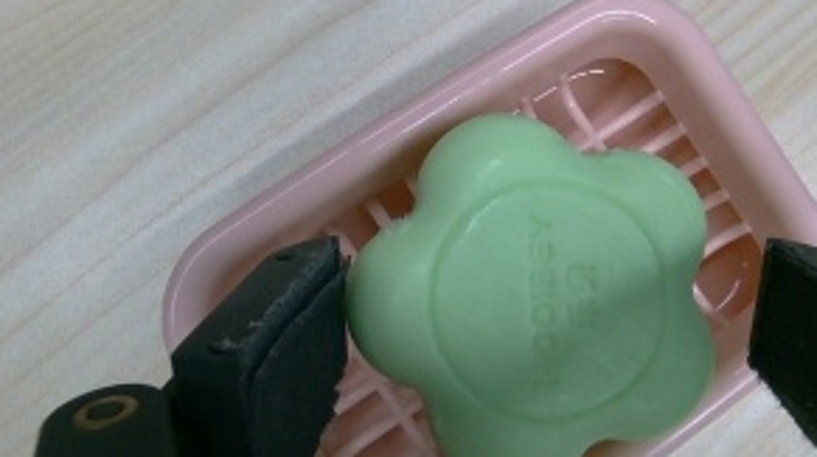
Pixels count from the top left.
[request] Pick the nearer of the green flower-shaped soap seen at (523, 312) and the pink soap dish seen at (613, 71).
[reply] The green flower-shaped soap.
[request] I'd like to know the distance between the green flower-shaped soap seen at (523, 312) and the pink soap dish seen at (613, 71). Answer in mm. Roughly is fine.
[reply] 72 millimetres.
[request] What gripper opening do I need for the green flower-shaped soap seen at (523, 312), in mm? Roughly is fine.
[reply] 58 millimetres.
